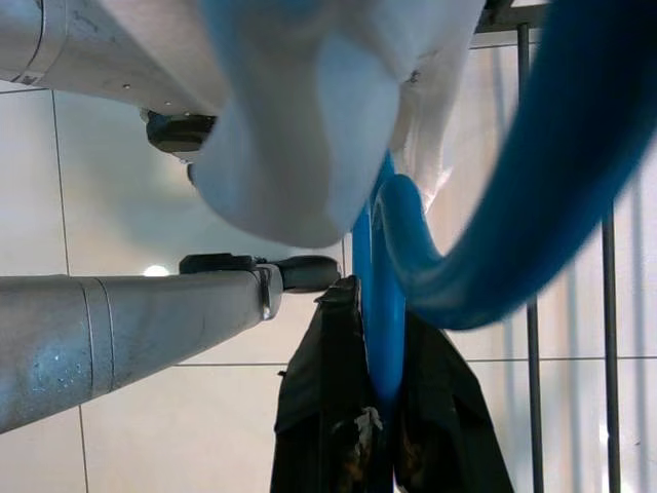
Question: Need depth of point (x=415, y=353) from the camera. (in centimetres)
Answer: 7.4

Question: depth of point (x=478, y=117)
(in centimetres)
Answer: 68.8

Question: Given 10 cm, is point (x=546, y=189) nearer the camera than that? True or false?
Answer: True

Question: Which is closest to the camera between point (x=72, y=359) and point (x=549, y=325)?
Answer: point (x=72, y=359)

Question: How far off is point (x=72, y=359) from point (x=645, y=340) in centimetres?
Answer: 79.9

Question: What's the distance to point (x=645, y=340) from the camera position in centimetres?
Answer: 67.0

